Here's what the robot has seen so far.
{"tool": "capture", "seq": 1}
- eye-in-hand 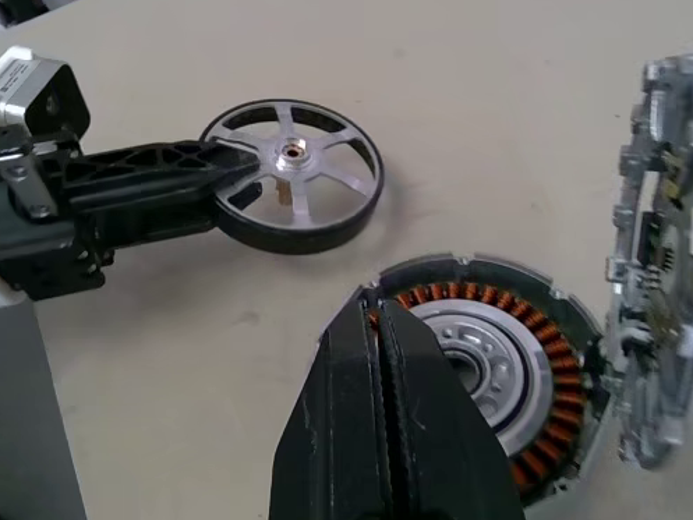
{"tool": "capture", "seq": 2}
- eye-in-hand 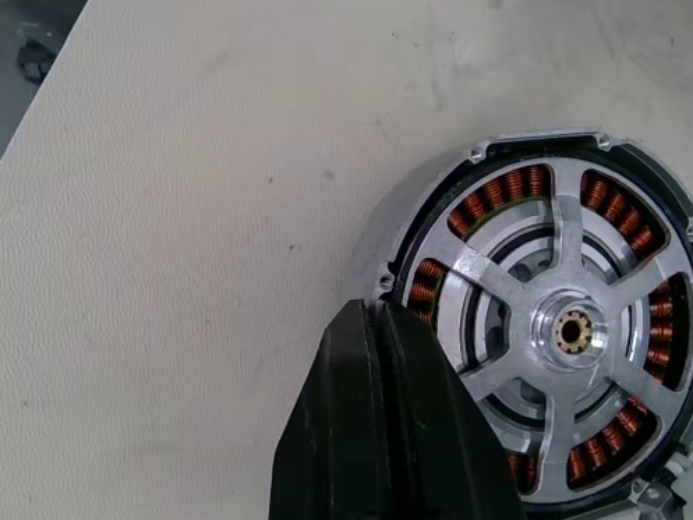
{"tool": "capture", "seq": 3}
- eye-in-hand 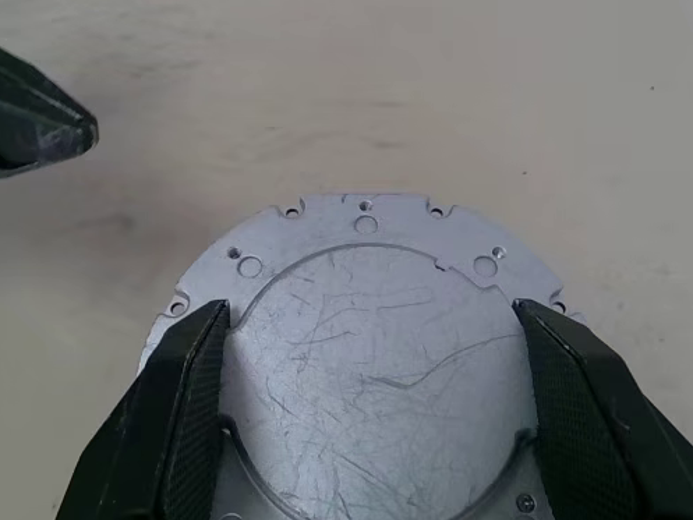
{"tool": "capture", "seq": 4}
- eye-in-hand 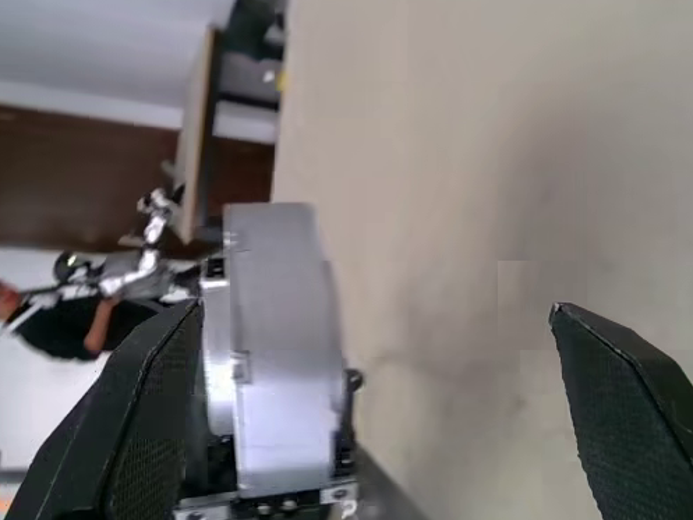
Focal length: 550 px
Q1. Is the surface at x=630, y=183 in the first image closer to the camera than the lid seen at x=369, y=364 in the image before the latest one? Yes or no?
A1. no

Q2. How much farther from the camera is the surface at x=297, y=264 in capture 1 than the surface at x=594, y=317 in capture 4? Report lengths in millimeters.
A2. 143

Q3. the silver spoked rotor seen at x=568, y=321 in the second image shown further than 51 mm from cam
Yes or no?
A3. yes

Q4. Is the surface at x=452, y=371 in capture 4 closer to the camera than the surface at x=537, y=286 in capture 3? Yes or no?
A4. no

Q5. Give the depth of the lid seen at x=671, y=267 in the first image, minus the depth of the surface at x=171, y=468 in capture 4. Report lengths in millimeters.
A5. 37

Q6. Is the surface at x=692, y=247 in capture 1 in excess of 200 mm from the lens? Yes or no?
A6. no

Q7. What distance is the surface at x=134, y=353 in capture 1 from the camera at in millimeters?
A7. 228

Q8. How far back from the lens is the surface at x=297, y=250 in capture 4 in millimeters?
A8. 172

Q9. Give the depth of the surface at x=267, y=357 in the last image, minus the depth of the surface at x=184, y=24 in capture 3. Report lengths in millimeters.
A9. -55

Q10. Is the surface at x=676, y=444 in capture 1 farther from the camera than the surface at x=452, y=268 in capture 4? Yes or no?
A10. no

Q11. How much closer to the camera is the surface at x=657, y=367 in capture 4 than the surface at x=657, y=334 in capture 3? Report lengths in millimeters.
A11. 62

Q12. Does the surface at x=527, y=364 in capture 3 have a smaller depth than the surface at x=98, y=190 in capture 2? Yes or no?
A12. yes

